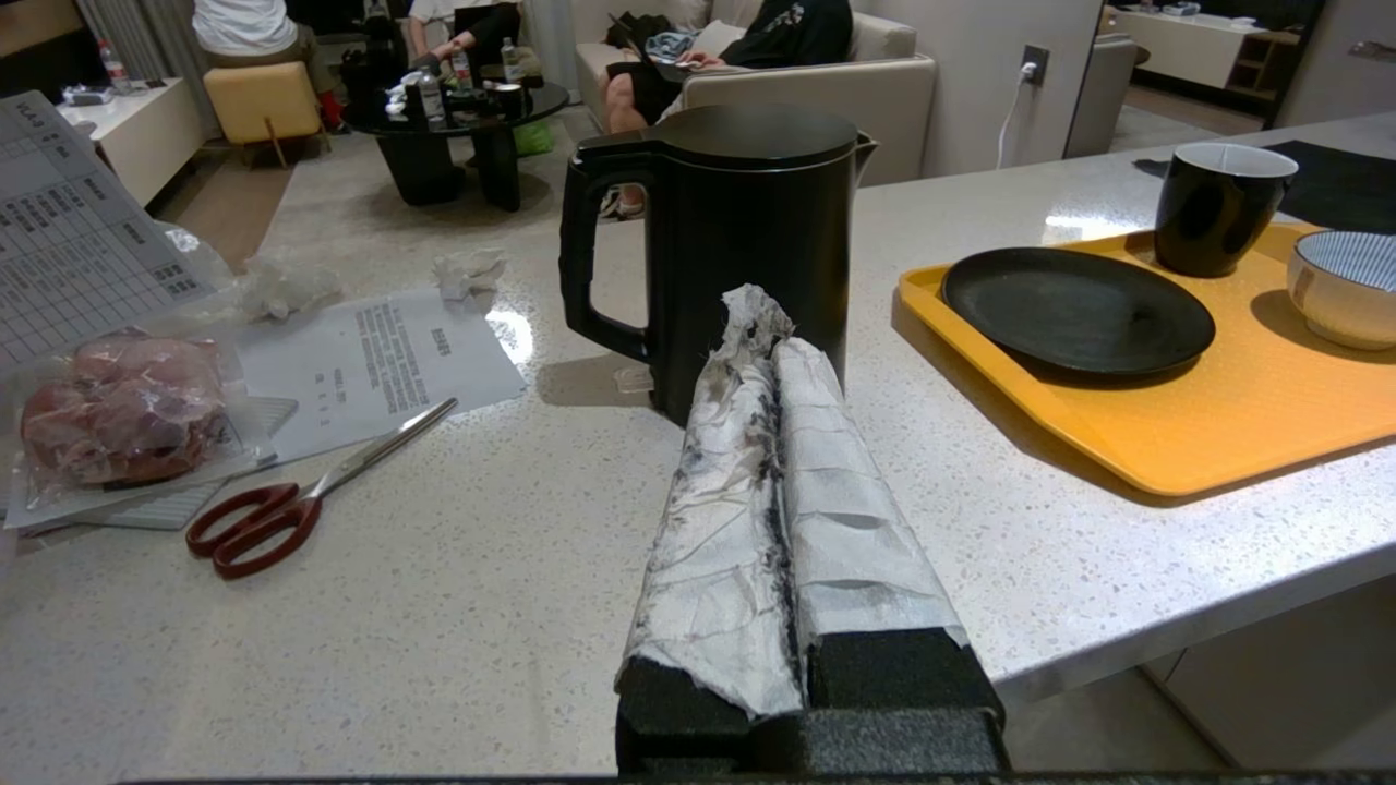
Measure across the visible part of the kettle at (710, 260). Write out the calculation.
True span ≈ 17.8 cm
Endpoints: (559, 239), (849, 281)
Span in the image = √((849 − 559)² + (281 − 239)²) = 293 px
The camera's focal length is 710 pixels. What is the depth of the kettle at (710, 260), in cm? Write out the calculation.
Depth = focal length × true span / span in the image = 710 × 17.8 / 293 = 43.1 cm
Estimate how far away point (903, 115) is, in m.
2.210
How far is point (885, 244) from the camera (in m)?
0.715
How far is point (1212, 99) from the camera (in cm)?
379.9
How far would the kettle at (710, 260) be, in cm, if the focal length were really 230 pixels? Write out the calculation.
Depth = focal length × true span / span in the image = 230 × 17.8 / 293 = 14.0 cm
